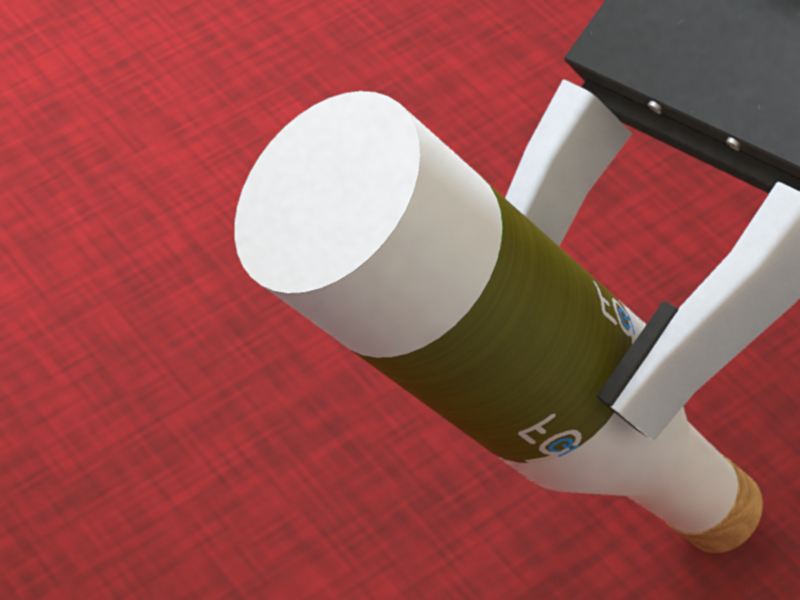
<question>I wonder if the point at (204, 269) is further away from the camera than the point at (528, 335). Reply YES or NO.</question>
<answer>YES.</answer>
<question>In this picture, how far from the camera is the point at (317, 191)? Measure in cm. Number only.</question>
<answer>55.5</answer>
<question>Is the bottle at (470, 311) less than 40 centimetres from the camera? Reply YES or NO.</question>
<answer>NO.</answer>
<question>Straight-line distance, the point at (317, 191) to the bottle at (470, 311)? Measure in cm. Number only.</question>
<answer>5.2</answer>
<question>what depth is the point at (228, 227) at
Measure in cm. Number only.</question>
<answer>82.5</answer>
